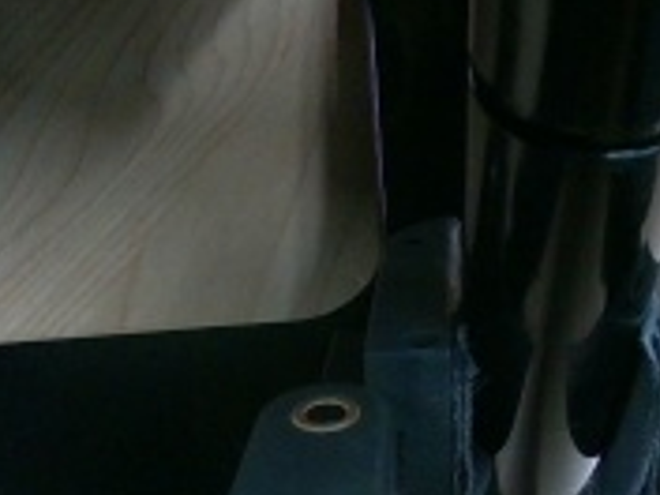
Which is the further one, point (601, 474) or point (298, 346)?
point (298, 346)

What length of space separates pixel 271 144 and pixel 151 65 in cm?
3.5

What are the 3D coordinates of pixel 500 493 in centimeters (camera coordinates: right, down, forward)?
(1.9, 2.8, 8.8)

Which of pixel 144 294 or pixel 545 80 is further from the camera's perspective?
pixel 144 294

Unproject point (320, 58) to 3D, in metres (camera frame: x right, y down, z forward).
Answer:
(-0.001, -0.039, 0.175)

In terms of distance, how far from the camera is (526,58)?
0.185 feet

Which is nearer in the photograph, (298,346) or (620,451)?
(620,451)

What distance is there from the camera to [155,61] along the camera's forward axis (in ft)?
0.589

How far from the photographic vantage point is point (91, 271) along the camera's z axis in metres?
0.147

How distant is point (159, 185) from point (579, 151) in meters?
0.110

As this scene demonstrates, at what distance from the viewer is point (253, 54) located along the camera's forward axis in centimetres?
17.8

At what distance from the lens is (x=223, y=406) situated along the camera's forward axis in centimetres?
10.4

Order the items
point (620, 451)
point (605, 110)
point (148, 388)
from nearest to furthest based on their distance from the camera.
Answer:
point (605, 110)
point (620, 451)
point (148, 388)

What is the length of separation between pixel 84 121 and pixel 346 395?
0.111m

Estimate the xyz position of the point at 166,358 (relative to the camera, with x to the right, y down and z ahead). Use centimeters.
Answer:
(-2.1, 1.5, 11.2)

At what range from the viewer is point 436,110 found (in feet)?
0.349

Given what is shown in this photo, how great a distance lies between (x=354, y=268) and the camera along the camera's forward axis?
0.142 m

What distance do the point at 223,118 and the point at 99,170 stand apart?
0.082ft

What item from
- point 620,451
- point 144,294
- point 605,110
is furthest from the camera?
point 144,294

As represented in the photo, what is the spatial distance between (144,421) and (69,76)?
9.9 cm

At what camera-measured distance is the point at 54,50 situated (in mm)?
185

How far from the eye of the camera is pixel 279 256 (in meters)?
0.145

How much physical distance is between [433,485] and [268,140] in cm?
9.5
